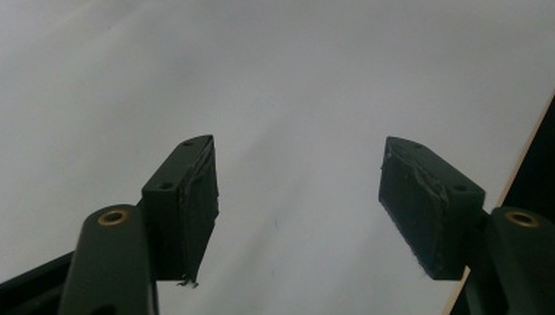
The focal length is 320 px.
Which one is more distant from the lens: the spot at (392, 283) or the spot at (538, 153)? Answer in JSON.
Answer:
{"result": "spot at (538, 153)"}
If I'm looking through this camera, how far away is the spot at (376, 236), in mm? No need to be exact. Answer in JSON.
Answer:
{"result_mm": 182}
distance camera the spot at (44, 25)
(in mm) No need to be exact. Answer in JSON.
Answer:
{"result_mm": 215}
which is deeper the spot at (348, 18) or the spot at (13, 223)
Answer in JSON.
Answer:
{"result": "spot at (348, 18)"}
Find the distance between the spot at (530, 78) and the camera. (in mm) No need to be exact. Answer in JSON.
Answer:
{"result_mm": 240}
